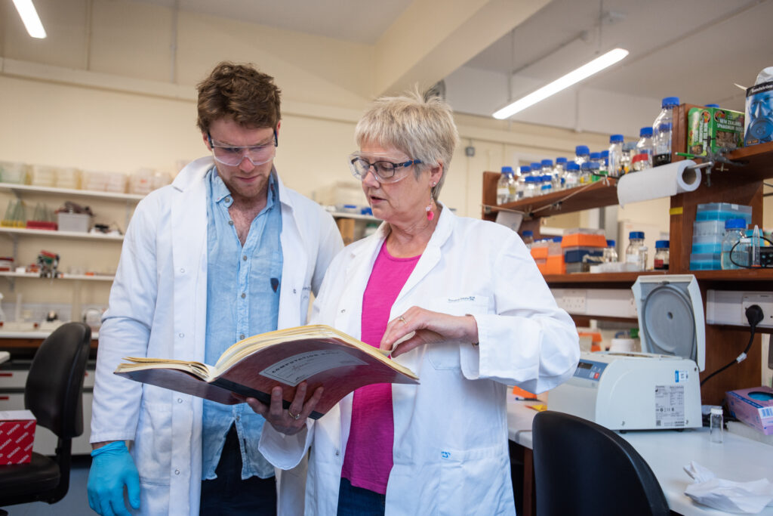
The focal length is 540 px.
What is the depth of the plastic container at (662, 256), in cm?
217.6
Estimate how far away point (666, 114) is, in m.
2.051
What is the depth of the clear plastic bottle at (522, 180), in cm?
306.6
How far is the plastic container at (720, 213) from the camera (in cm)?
195.7
